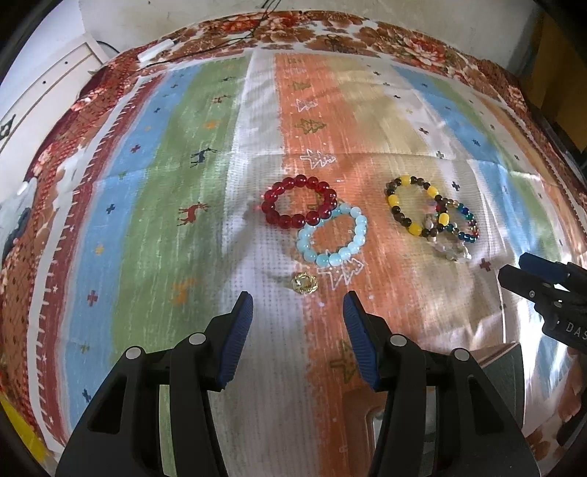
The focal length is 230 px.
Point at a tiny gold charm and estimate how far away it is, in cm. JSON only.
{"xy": [304, 284], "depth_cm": 19.0}
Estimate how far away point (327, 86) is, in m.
0.345
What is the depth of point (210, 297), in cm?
17.8
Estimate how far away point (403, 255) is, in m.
0.206
